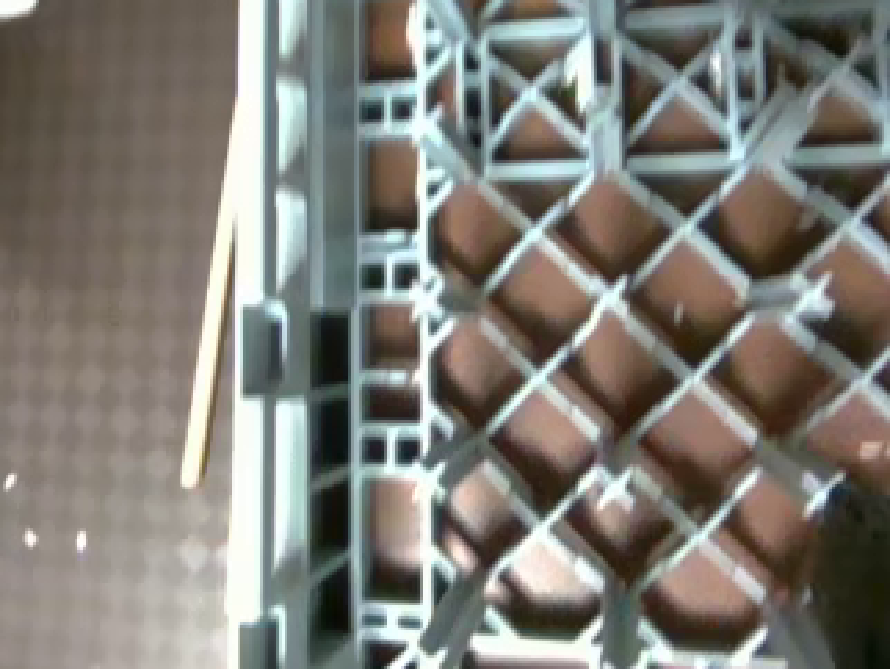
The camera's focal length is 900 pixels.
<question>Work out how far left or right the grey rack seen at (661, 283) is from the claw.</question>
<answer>Right: 0.112 m</answer>
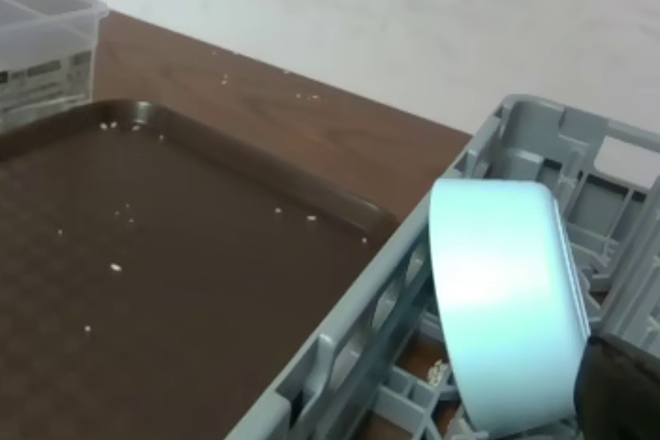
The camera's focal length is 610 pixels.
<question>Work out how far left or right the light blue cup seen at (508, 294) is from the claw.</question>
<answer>Right: 0.090 m</answer>
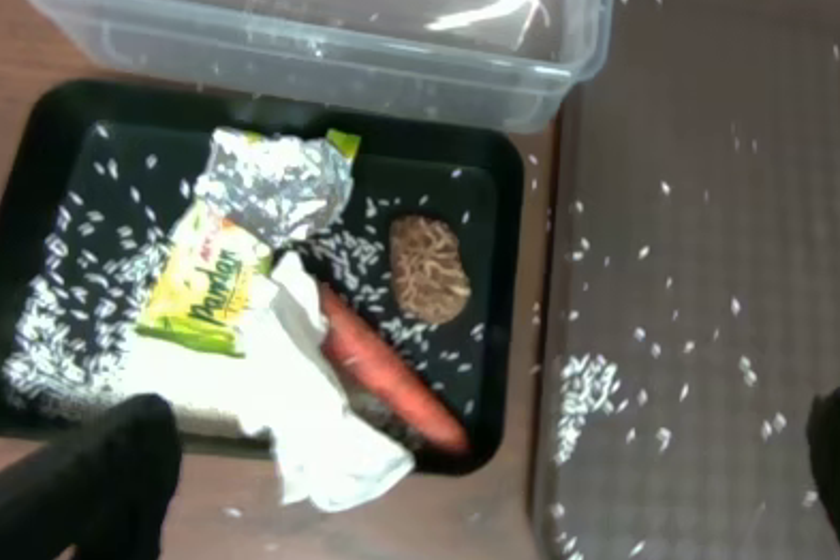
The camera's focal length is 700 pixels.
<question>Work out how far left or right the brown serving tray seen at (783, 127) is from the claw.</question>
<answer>Right: 0.193 m</answer>
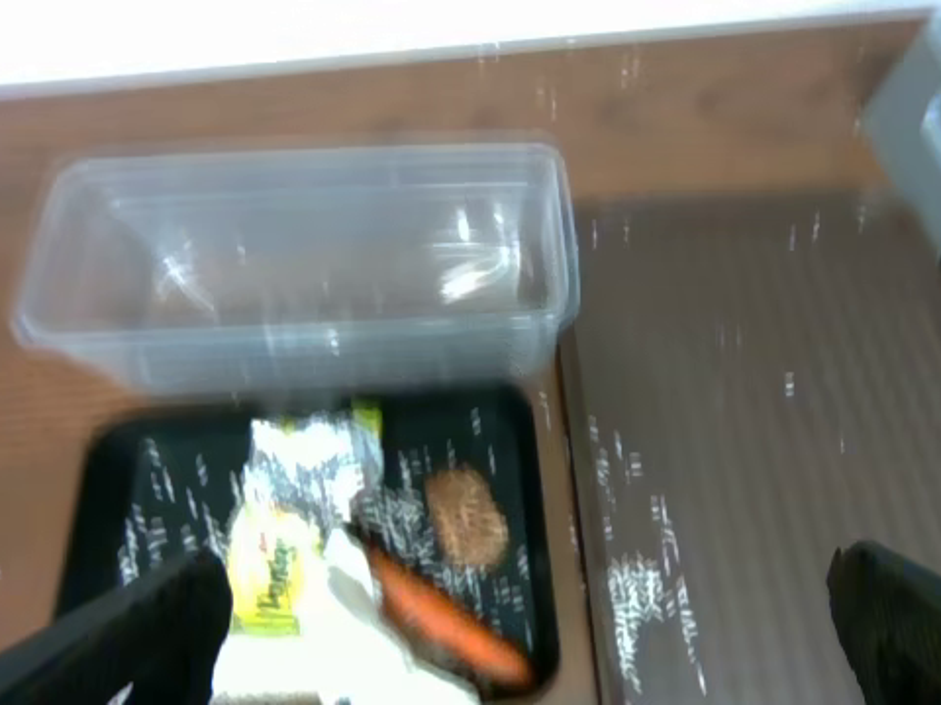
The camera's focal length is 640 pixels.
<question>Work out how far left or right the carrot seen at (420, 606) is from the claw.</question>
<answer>Left: 0.062 m</answer>
